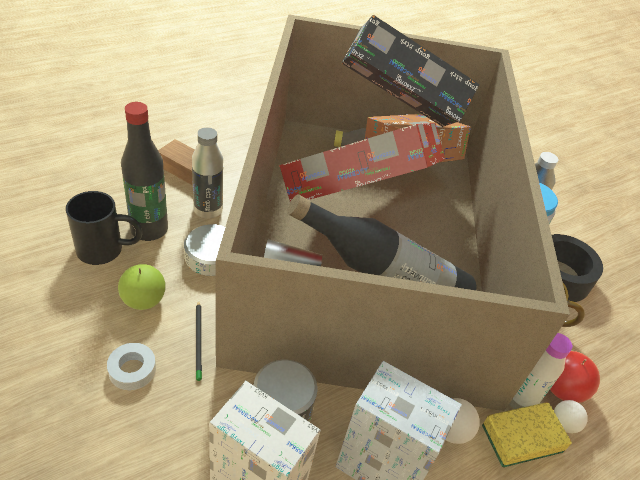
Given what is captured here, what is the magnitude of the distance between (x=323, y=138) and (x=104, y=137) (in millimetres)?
414

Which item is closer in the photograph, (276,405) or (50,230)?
(276,405)

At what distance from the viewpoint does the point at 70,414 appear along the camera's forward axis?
76.9 cm

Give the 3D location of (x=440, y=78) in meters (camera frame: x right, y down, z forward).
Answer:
(0.188, -0.252, 0.964)

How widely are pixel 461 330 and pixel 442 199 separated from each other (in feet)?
1.48

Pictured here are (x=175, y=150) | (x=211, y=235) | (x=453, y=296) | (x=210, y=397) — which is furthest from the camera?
(x=175, y=150)

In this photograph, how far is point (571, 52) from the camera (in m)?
1.61

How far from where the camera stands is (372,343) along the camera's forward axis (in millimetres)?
766

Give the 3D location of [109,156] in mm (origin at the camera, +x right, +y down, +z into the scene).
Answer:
(-379, -151, 1112)

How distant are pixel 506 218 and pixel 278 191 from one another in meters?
0.40

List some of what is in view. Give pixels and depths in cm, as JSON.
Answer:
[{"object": "bottle", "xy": [207, 175], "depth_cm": 96.7}]

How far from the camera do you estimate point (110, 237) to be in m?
0.92

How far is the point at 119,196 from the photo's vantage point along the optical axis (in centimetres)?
104.5

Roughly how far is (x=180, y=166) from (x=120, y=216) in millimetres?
198

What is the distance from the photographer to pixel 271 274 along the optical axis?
692mm

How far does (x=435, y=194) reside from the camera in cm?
114.5

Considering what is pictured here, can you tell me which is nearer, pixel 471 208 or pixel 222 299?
pixel 222 299

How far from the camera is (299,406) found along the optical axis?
693 millimetres
